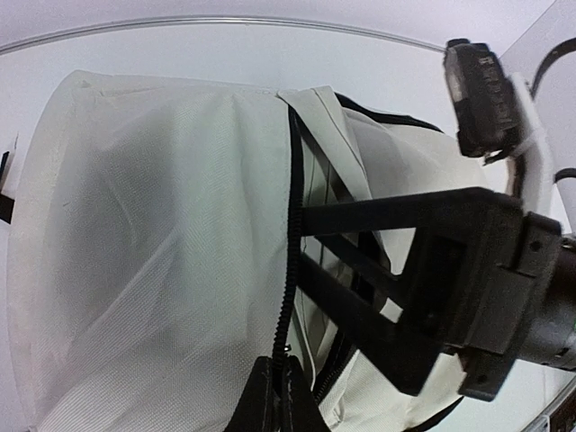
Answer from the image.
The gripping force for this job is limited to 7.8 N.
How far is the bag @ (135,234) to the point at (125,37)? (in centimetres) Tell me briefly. Estimated: 36.6cm.
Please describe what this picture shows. A whitish fabric item with a black zipper lies on a white surface, with a black robotic gripper on the right and dark gripper fingers at the bottom edge.
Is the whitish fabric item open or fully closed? It is at least partly open.
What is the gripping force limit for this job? 7.8 N
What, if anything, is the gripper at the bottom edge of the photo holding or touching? Apparently the black zipper's end
